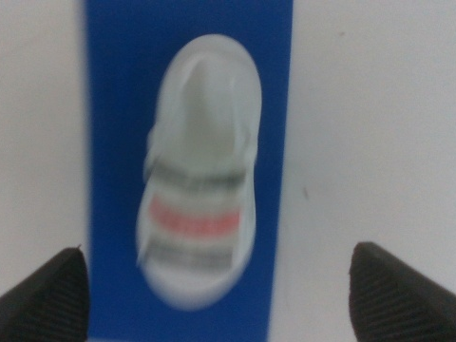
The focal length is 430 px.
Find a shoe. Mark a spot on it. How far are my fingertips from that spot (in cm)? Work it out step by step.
Where the fingertips would meet: at (220, 276), depth ≈ 11.9 cm
Shoe: at (176, 241), depth ≈ 21.2 cm
Forward = object depth - fingertip depth = 21.2 - 11.9 = 9.3 cm
Right of the fingertips ≈ -1.9 cm
Down from the fingertips ≈ 0.5 cm
Straight-line distance = √(forward² + right² + down²) = √(9.3² + (-1.9)² + 0.5²) = 9.5 cm
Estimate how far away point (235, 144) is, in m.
0.21
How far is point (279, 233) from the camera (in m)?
0.22
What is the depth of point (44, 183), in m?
0.23
